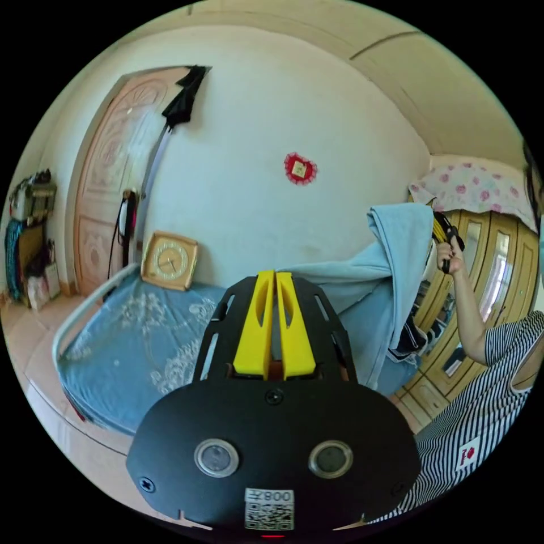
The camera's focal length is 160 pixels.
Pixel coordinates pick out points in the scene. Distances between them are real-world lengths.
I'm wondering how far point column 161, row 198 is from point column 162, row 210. about 84 millimeters
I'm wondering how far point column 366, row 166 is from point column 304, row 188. about 689 millimeters
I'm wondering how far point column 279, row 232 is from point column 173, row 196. about 791 millimeters
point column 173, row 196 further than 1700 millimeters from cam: no
